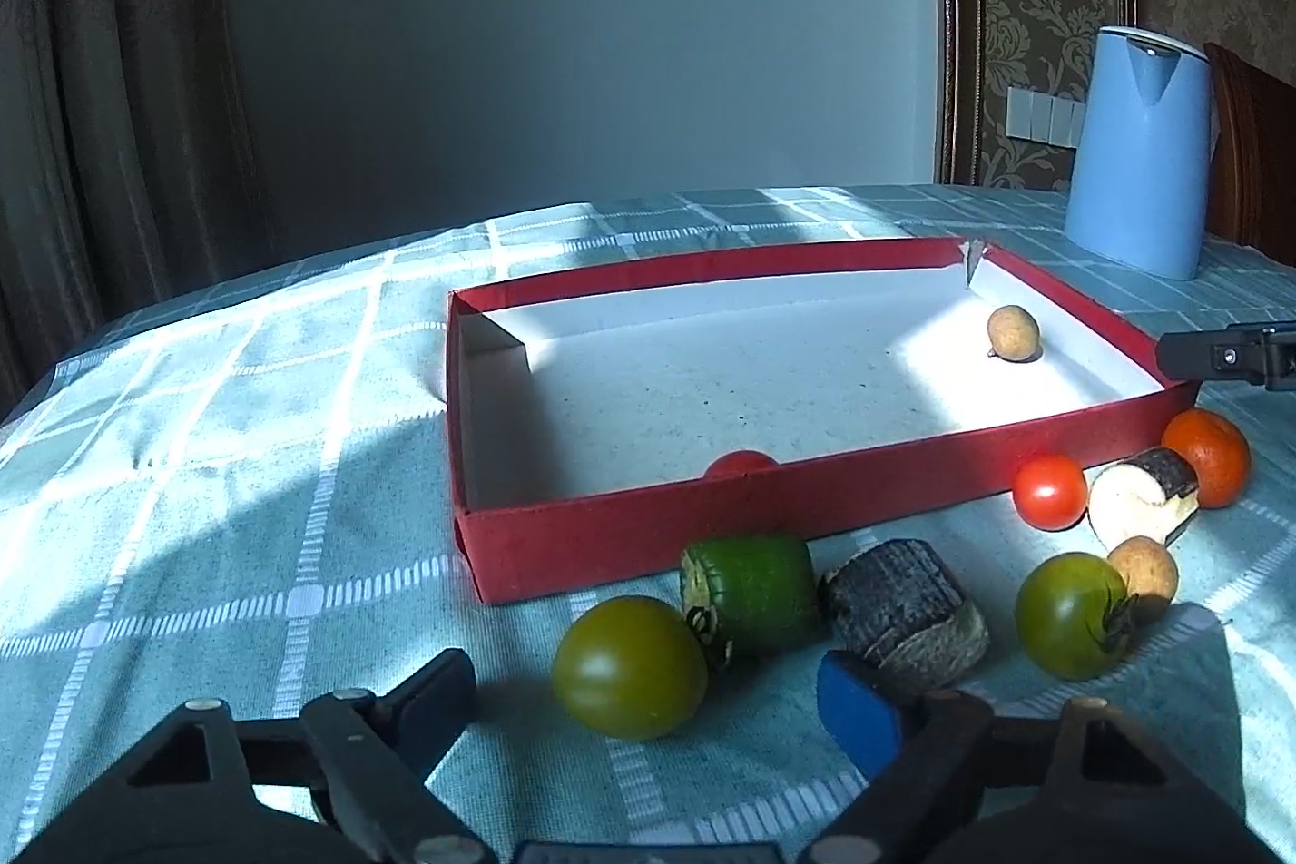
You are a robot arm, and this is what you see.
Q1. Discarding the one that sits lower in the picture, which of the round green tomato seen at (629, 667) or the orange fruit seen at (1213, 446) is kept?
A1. the orange fruit

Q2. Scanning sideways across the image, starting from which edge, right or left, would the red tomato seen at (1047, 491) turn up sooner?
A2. right

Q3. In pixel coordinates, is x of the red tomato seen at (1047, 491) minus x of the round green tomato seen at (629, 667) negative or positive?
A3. positive

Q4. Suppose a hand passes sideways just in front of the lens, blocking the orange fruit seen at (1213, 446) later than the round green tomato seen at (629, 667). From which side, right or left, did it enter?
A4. left

